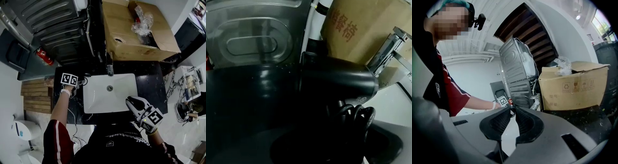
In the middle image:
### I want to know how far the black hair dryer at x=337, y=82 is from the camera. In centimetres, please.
Roughly 9.8 cm.

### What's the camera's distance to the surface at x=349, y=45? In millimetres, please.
It's roughly 319 mm from the lens.

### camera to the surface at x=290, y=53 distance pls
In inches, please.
Approximately 17.3 in.

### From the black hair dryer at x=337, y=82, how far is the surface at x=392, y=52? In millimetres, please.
roughly 217 mm

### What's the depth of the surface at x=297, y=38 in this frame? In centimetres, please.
The depth is 38.0 cm.

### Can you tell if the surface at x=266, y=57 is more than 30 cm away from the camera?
yes

